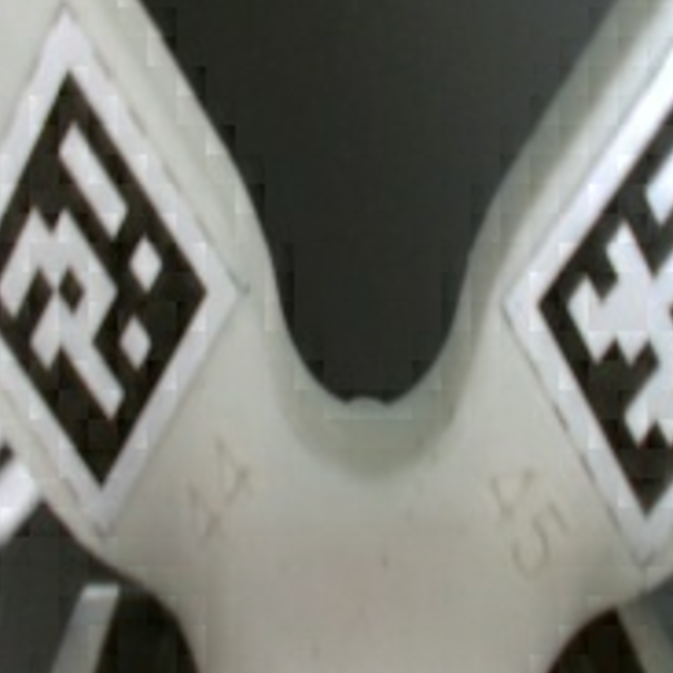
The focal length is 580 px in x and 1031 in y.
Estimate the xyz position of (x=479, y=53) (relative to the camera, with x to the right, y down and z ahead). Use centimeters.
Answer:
(3.9, -4.4, 16.0)

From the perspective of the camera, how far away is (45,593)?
201 mm

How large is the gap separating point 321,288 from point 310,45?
0.126 ft

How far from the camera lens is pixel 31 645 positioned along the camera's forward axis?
206 mm

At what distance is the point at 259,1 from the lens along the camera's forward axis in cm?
15.8

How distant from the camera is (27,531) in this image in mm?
198

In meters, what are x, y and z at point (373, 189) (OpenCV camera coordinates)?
(0.010, -0.023, 0.164)

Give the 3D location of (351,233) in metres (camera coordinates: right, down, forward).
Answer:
(0.004, -0.017, 0.166)

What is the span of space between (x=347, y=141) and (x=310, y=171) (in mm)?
11

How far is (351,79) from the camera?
16.0 cm

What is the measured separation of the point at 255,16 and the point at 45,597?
0.442ft

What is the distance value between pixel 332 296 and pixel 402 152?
1.20 inches

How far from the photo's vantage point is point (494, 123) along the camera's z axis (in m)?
0.162

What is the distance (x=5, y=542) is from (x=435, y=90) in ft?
0.544

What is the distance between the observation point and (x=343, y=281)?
16.8 centimetres

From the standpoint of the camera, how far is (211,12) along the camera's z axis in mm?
159

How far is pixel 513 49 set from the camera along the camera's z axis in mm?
160
